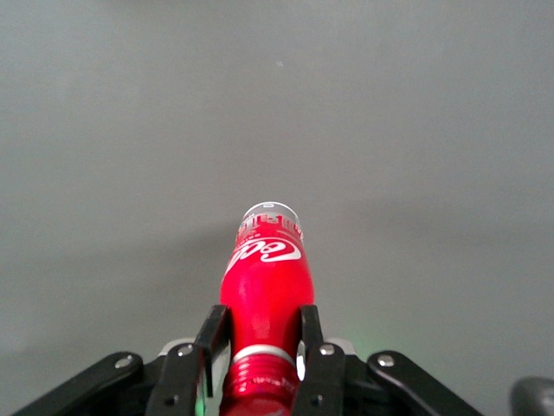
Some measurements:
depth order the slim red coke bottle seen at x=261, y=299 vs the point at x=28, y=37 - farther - The point at x=28, y=37
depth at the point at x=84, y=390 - 92 mm
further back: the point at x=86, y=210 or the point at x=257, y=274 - The point at x=86, y=210
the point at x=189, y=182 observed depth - 452 mm
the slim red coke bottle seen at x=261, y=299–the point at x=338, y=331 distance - 429 mm
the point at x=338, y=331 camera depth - 540 mm
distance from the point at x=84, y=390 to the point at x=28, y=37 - 458 mm
